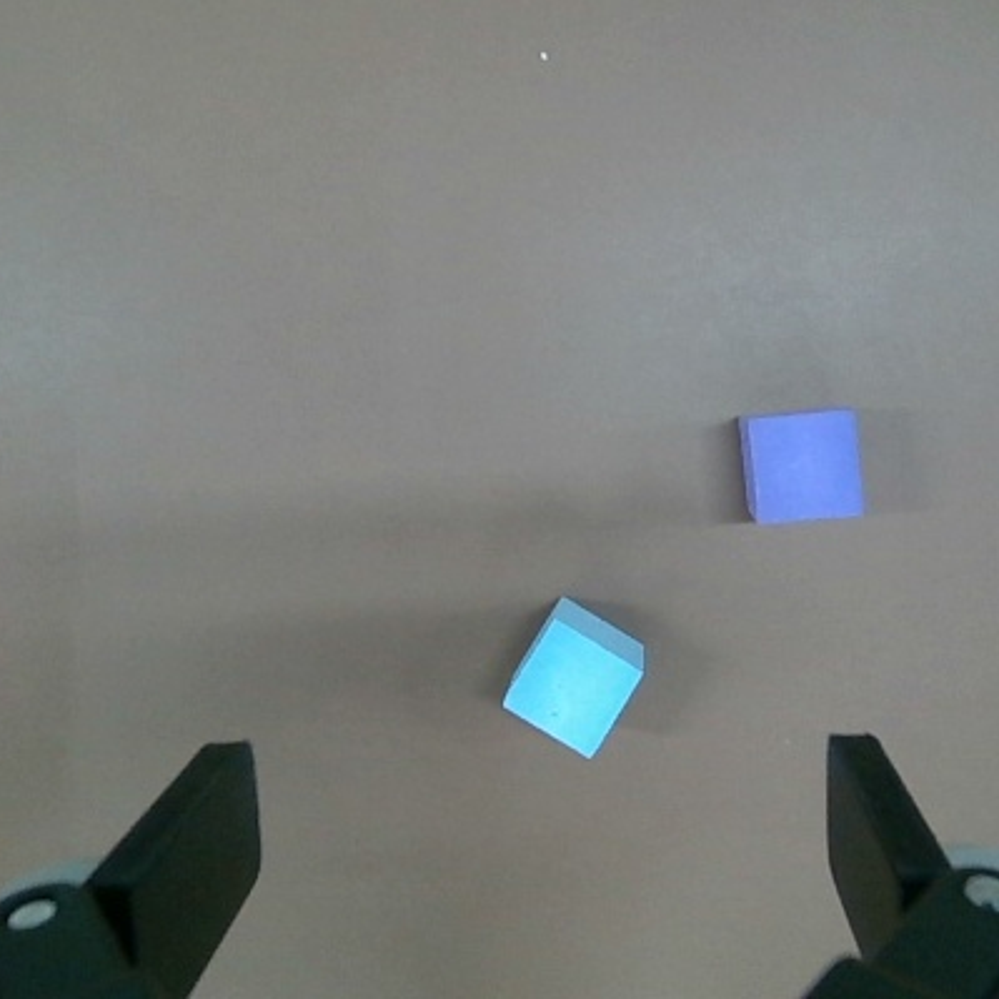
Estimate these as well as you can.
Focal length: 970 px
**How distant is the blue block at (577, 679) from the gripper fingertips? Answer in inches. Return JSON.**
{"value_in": 15.6}

